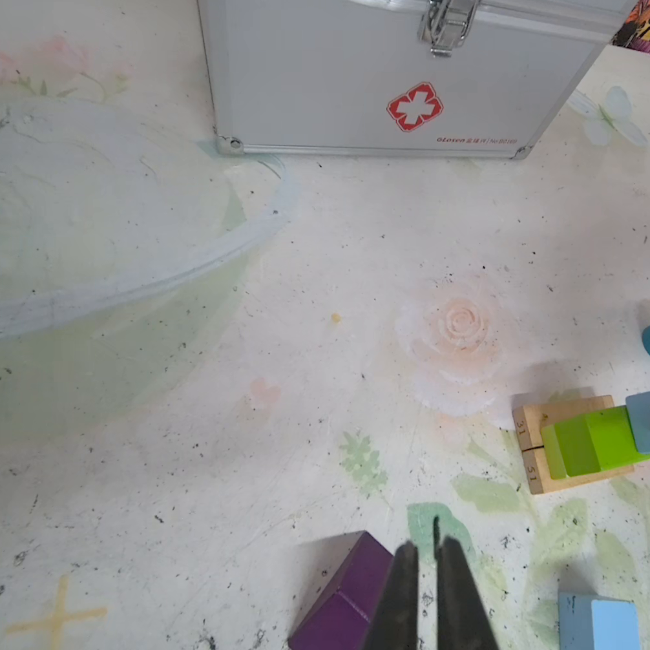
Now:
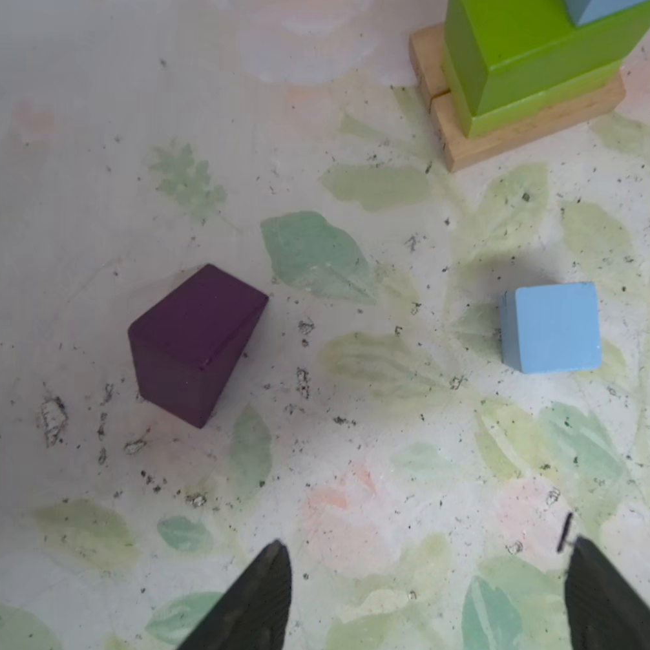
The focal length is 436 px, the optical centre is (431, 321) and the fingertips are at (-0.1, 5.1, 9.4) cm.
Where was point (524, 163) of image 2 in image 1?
[574, 497]
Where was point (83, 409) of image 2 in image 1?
out of view
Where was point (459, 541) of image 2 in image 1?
out of view
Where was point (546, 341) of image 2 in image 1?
[609, 647]
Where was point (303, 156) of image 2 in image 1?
[442, 462]
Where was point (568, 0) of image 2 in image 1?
[636, 442]
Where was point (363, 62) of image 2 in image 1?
[485, 409]
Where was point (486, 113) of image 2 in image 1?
[577, 476]
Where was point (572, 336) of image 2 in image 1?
[625, 645]
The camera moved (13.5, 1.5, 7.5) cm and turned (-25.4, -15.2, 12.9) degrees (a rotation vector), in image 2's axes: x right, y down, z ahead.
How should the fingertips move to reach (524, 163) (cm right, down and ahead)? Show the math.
In image 1: (574, 497)
Lens distortion: small
Without the rotation = (574, 497) rotated by (25.4, 15.2, -12.9) degrees = (722, 253)
Parallax in x = 722 - 524 = 198 px
Pixels from centre = 722 - 431 = 291 px
Depth = (focal length * move right - pixels from centre * move ahead) / parallax = (436 * 13.5 - 291 * 7.5) / 198 = (5886 - 2182.5) / 198 = 3703.5 / 198 = 18.7 cm
Right of the camera ~ 4.0 cm
Down from the camera ~ -6.3 cm
Offset = (right, down, depth) - fingertips = (4.0, -6.3, 18.7) - (-0.1, 5.1, 9.4) = (4.1, -11.4, 9.3) cm
Between the fingers? no
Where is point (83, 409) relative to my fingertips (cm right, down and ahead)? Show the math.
In image 1: out of view, so can't triangulate
Depth by eye ~ 17.8 cm
Right of the camera ~ -14.2 cm
Down from the camera ~ 3.4 cm
Offset = (right, down, depth) - fingertips = (-14.2, 3.4, 17.8) - (-0.1, 5.1, 9.4) = (-14.1, -1.7, 8.4) cm
Between the fingers? no
